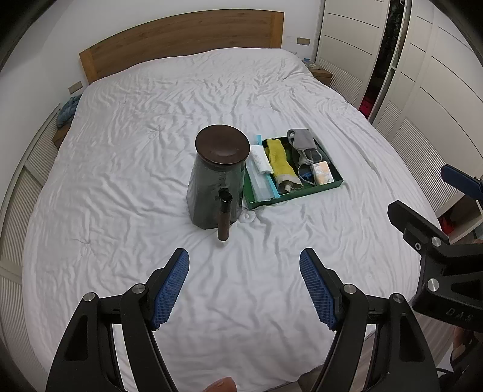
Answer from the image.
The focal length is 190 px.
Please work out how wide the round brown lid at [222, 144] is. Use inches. To grasp the round brown lid at [222, 144], the gripper must open about 3.4 inches.
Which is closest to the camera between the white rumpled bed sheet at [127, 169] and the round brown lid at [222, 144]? Checking the white rumpled bed sheet at [127, 169] against the round brown lid at [222, 144], the one with less depth is the round brown lid.
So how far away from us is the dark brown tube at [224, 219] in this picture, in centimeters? Looking through the camera, the dark brown tube at [224, 219] is about 32.9 centimeters away.
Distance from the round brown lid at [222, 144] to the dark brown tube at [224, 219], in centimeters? The real-world distance between the dark brown tube at [224, 219] and the round brown lid at [222, 144] is approximately 13.0 centimeters.
